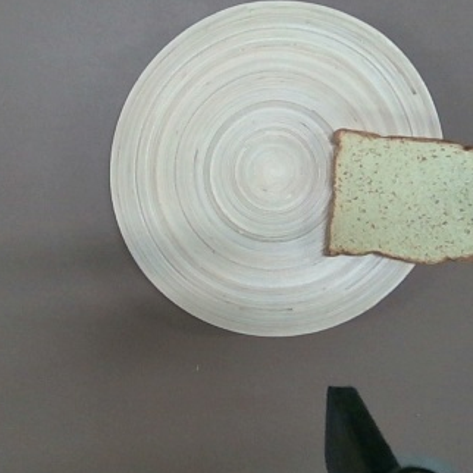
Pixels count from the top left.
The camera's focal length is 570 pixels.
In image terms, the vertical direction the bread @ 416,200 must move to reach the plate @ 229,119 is up.
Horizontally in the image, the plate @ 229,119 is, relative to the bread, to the left.
